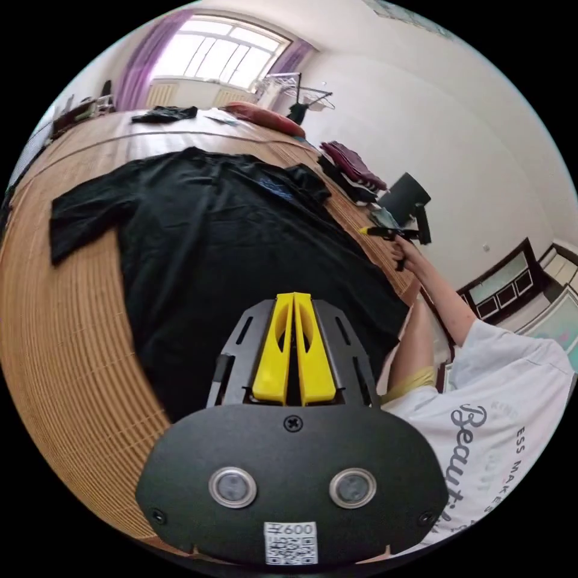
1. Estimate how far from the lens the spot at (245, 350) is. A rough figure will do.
0.08m
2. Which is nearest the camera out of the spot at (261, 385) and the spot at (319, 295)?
The spot at (261, 385)
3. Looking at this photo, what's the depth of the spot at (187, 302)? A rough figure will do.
0.24m
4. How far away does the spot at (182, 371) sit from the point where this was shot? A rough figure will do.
0.19m
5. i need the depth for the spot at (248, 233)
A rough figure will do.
0.36m
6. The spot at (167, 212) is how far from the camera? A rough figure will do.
0.27m
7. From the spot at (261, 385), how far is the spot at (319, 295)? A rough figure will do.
0.33m
